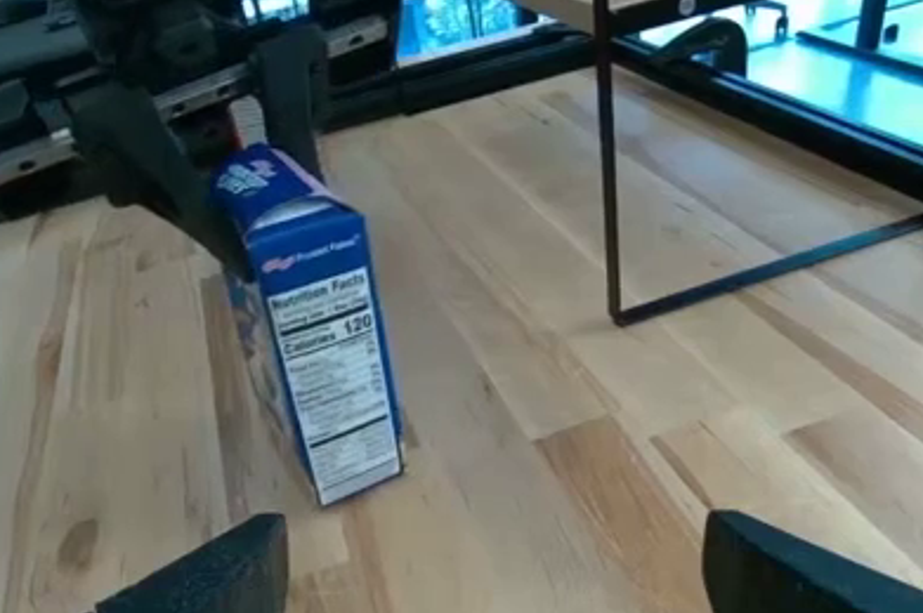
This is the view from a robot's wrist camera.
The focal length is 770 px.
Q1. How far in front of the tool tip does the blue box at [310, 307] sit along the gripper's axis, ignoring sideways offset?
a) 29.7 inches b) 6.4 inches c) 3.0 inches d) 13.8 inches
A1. b

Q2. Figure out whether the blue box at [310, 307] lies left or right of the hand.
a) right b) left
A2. b

